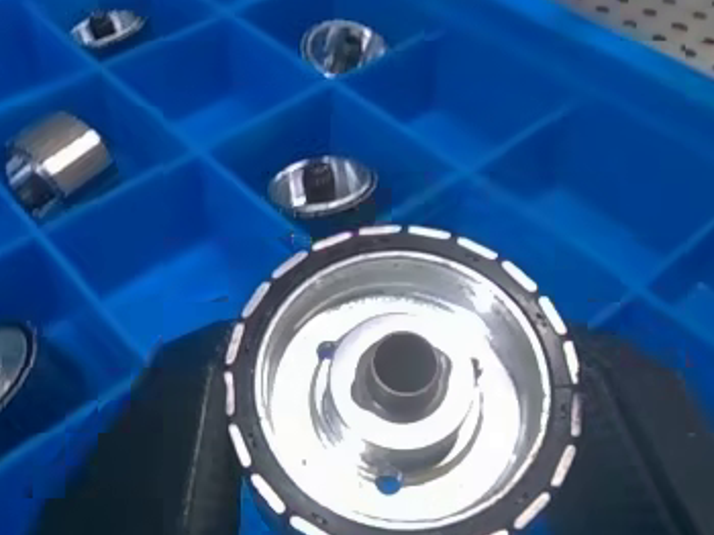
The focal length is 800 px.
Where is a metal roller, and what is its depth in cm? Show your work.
Position in the image: (404, 370)
Endpoints: (246, 474), (562, 322)
Size in pixels = sqrt((562 - 246)^2 + (474 - 322)^2) = 351 px
Actual size: about 3.9 cm
Depth = focal length * actual size / size in pixels = 800 * 3.9 / 351 = 8.9 cm
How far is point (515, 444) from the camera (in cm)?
8.6
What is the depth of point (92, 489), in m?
0.07
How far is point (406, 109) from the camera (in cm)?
28.1
